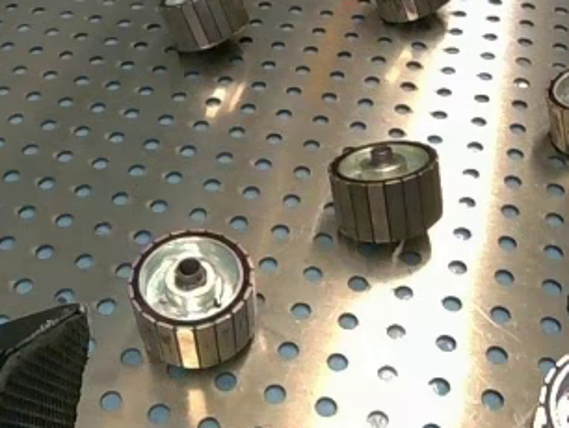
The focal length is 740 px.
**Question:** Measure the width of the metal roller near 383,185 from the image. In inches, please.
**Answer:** 1.3 inches

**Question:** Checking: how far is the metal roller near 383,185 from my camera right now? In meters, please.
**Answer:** 0.230 meters

